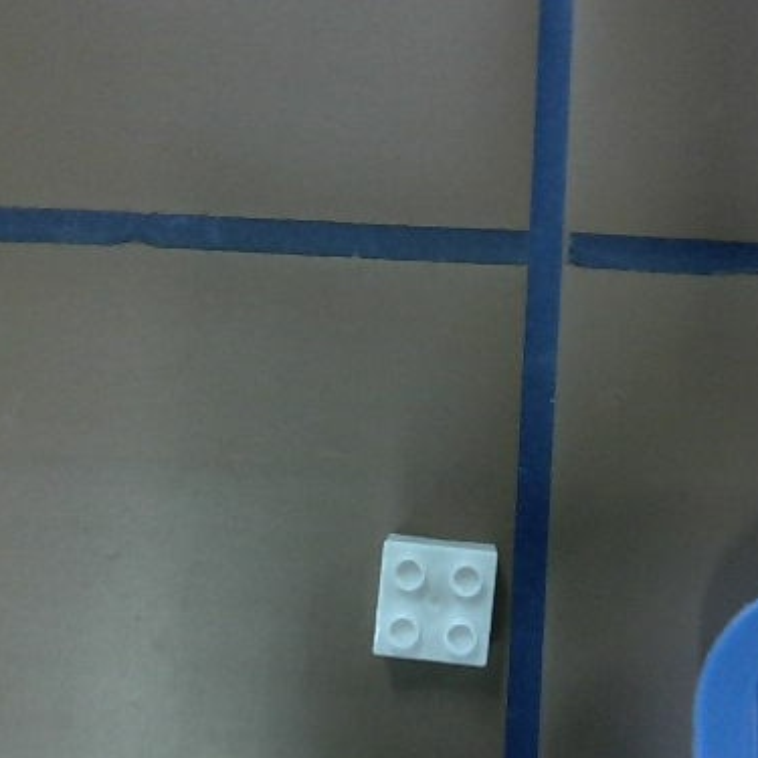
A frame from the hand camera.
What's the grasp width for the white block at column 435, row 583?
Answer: About 32 millimetres.
